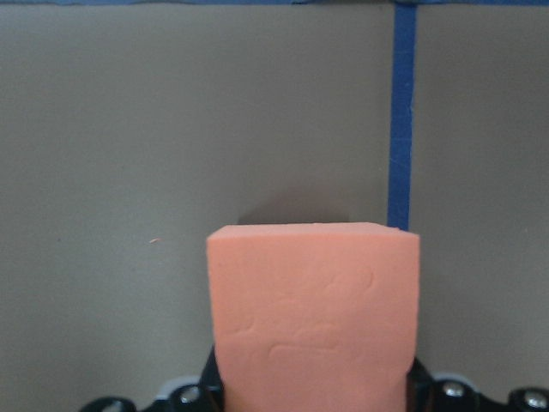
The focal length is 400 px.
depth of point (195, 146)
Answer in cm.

Roughly 18.4 cm.

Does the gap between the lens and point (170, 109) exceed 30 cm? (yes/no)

no

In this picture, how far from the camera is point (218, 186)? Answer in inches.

7.3 in, roughly.

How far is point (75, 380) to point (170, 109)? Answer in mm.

They're about 137 mm apart.

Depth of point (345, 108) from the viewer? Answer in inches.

Close to 7.2 in.

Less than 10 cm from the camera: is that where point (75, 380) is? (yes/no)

no

